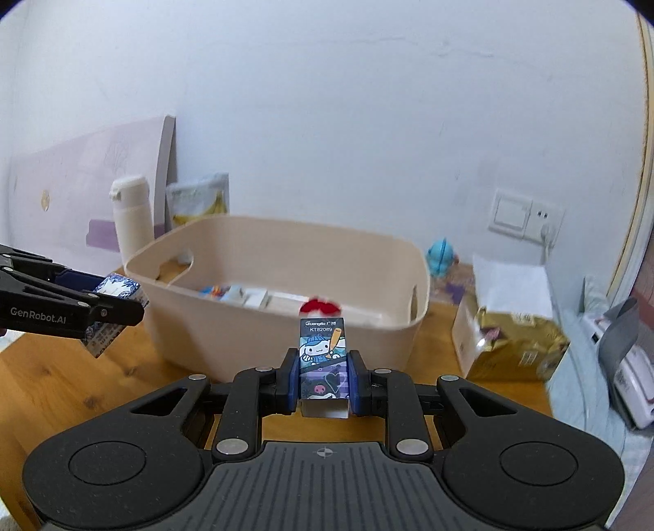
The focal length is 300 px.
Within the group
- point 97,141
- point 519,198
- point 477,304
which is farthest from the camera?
point 97,141

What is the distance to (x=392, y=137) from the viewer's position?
1.766 feet

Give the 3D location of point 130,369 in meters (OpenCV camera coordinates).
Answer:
(-0.219, 0.093, 0.285)

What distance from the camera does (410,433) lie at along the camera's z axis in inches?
2.45

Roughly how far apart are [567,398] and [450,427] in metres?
0.364

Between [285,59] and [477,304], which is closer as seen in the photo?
[477,304]

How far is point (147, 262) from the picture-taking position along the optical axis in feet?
0.963

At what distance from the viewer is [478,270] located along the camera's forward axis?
33.9 centimetres

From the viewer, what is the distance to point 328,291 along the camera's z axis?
412 mm

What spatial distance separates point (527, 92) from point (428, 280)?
0.502 meters

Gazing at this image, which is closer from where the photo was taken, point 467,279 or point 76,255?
point 467,279

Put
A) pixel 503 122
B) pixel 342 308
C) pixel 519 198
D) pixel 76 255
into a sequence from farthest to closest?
pixel 76 255 > pixel 519 198 > pixel 503 122 > pixel 342 308

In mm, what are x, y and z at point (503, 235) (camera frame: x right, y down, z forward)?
(375, -108, 557)

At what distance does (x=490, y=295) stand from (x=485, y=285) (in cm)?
1.5

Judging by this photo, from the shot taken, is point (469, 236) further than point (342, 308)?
Yes

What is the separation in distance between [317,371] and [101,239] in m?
0.943

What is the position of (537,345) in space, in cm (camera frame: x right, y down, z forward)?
(23.7, 6.5, 27.5)

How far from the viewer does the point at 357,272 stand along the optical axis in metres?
0.391

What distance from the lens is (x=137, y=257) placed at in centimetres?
27.6

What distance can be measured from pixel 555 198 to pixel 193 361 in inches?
27.30

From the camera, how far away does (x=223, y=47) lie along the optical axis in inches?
20.37

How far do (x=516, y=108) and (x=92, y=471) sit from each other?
0.691 m

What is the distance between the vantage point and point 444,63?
43.4 centimetres
